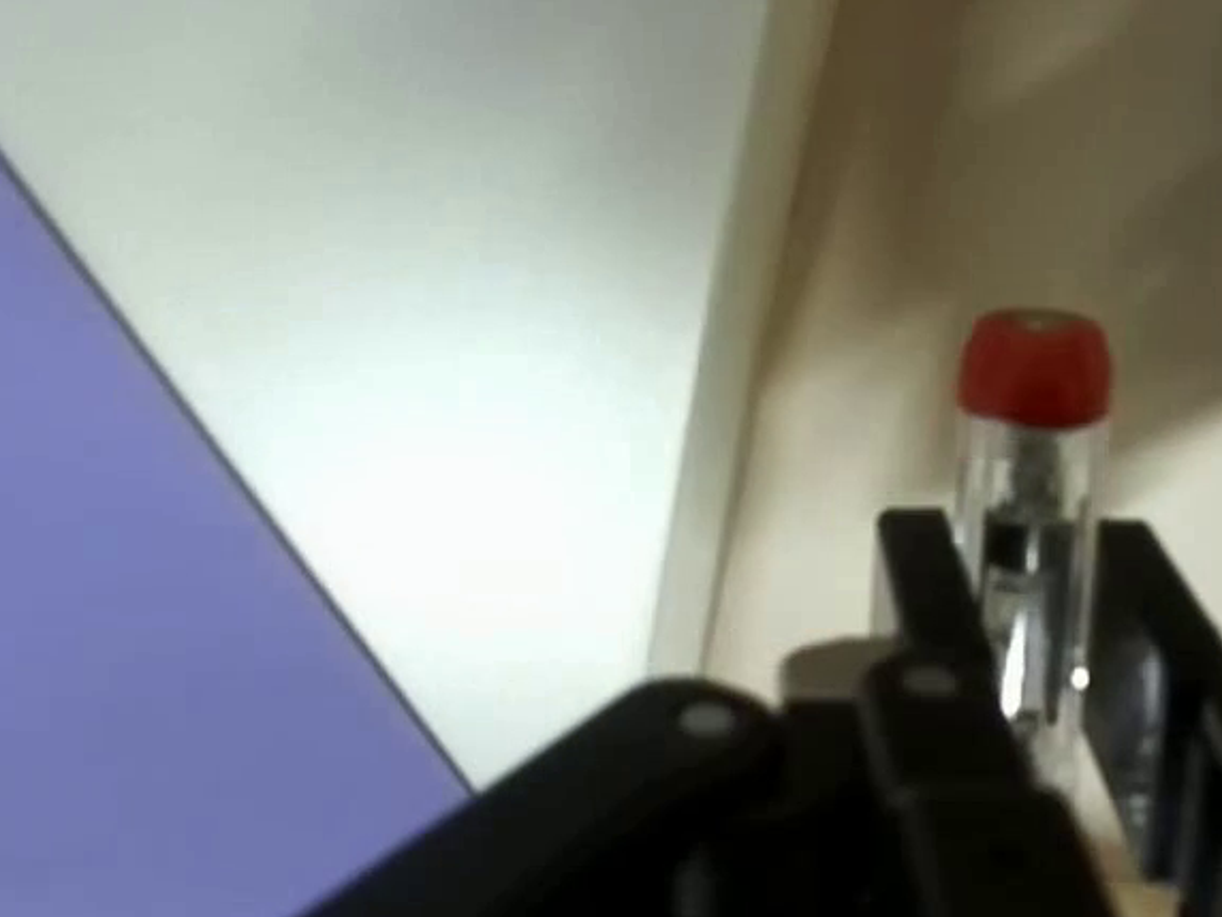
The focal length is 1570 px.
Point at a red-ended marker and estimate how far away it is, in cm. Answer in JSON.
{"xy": [1041, 351], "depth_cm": 15.7}
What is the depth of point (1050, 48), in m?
0.182
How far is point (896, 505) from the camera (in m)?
0.200
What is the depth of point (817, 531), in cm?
20.2
